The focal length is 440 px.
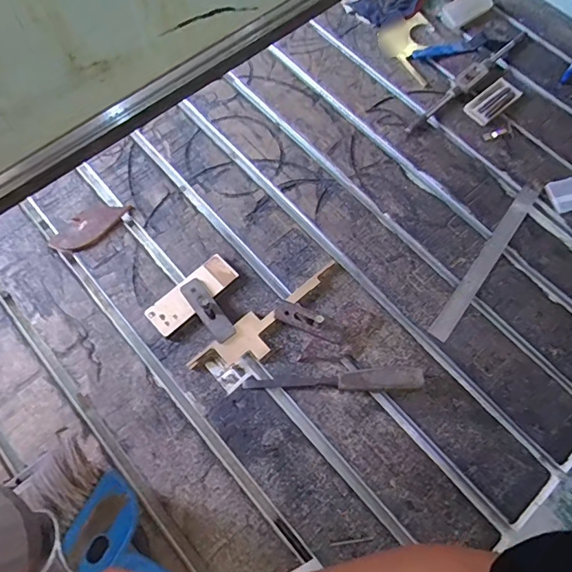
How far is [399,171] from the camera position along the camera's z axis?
719 millimetres

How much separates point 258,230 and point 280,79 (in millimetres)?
304

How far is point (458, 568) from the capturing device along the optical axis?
33.4 centimetres

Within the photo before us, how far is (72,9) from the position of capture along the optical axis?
0.877 feet

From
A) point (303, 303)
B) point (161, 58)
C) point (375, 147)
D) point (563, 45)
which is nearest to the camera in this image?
point (161, 58)

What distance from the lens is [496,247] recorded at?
67.4 centimetres

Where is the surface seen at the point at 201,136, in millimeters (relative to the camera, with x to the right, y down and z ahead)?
(-139, -247, 734)

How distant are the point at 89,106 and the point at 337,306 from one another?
409mm

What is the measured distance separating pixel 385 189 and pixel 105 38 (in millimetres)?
495

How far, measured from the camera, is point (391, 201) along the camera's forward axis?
2.280 feet

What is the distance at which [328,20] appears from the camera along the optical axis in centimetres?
83.3

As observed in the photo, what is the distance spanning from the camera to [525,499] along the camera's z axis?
547mm

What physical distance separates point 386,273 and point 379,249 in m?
0.041

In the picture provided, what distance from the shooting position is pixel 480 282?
652mm

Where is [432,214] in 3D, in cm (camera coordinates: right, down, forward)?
(22.9, -11.2, 69.5)

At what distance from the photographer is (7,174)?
31.4cm

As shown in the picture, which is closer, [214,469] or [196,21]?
[196,21]

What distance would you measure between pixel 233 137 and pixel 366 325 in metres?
0.377

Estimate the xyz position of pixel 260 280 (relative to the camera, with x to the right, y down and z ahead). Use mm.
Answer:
(-37, -7, 645)

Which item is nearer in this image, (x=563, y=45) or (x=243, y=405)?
(x=243, y=405)

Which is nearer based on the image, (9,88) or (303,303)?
(9,88)

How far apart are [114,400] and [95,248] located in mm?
225

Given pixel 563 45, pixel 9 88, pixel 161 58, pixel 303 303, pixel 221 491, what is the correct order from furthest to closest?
pixel 563 45 > pixel 303 303 > pixel 221 491 > pixel 161 58 > pixel 9 88
